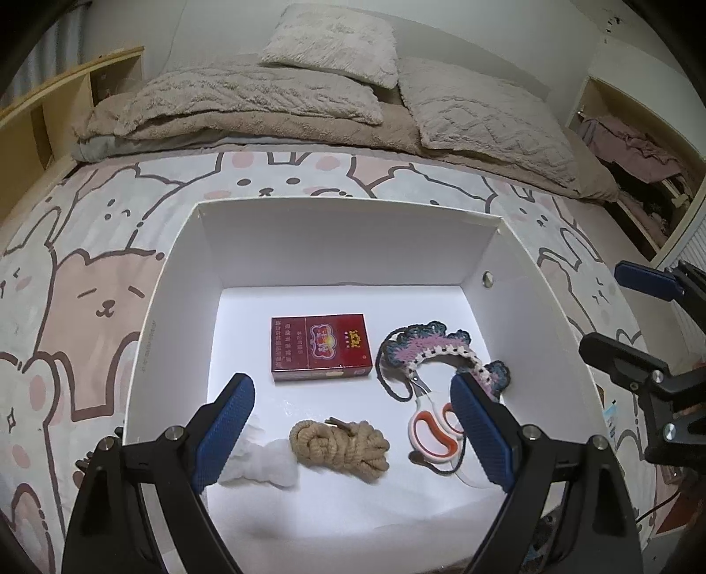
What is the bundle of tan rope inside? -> The white box
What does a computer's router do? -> A router passes data between networks, such as a home network and the internet.
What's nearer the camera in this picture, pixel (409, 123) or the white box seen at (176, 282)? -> white box seen at (176, 282)
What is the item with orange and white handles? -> Scissors
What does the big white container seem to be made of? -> Stiff cardboard
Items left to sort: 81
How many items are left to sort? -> There are 81 items left to sort.
